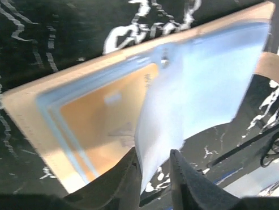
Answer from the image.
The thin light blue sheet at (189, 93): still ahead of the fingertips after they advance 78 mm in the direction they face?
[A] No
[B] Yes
A
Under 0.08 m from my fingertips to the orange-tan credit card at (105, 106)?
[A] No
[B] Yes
B
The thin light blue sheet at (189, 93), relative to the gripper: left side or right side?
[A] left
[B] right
B
